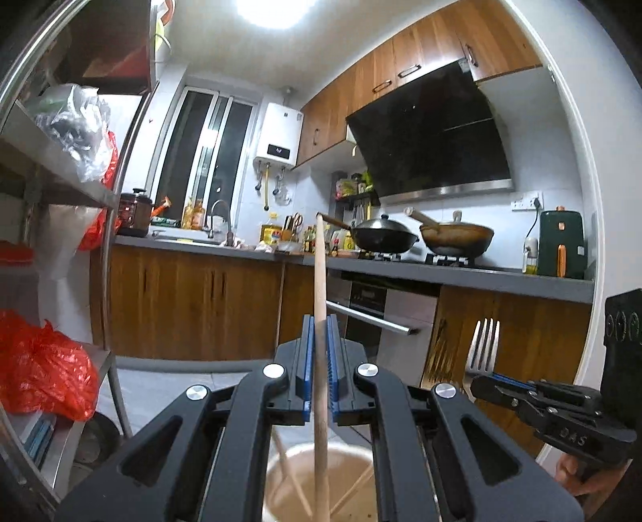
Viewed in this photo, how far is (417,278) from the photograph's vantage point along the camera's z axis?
26.09 inches

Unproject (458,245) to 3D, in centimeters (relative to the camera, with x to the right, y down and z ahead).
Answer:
(50.4, -6.2, 78.6)

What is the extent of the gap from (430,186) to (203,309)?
1.44m

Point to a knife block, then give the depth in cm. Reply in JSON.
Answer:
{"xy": [290, 229], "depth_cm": 196.7}

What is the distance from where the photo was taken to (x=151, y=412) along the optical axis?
801 millimetres

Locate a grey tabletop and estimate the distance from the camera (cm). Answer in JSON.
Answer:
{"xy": [462, 273], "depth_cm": 53.7}

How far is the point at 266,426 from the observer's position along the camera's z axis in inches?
2.37

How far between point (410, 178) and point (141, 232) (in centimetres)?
162.9

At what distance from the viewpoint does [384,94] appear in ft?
3.54

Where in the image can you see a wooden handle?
[319, 281]

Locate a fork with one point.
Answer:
[484, 345]

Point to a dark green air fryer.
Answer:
[561, 244]

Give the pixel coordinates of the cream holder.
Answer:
[281,482]

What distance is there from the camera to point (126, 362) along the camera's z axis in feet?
3.45

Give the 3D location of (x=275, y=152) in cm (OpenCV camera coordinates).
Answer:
(-34.3, -90.7, 186.1)

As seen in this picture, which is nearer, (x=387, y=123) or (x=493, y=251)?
(x=493, y=251)

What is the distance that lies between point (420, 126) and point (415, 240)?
59.6cm

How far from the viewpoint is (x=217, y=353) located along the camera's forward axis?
134.9 cm

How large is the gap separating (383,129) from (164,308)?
1594 millimetres

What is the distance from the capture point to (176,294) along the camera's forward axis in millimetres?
1214

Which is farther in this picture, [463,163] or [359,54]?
[359,54]

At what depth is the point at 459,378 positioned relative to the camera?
0.52m

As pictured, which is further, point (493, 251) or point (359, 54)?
point (359, 54)
